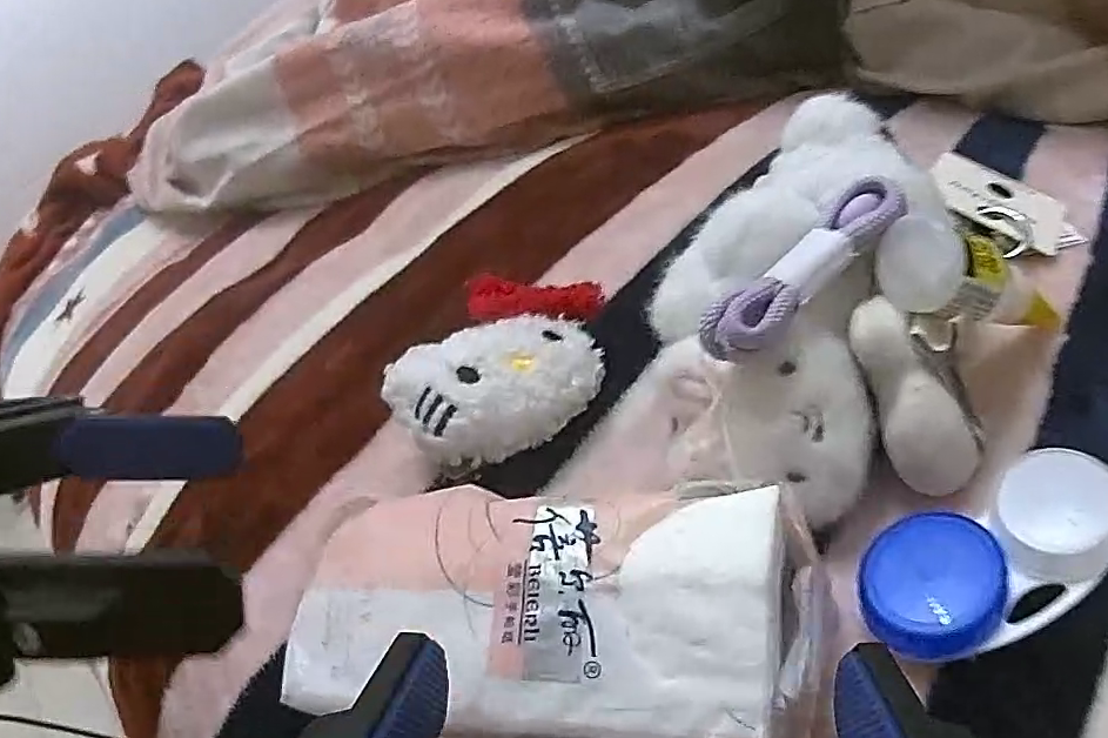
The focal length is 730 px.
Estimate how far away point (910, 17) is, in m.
0.271
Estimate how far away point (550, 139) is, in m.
0.341
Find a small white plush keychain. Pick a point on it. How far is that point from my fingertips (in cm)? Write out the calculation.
Where the fingertips would meet: at (637, 665), depth ≈ 12.9 cm
Small white plush keychain: at (487, 393), depth ≈ 17.2 cm
Ahead = object depth - fingertip depth = 17.2 - 12.9 = 4.3 cm
Right of the fingertips ≈ -3.6 cm
Down from the fingertips ≈ -5.4 cm
Straight-line distance = √(ahead² + right² + down²) = √(4.3² + (-3.6)² + (-5.4)²) = 7.8 cm
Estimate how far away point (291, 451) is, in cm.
22.1
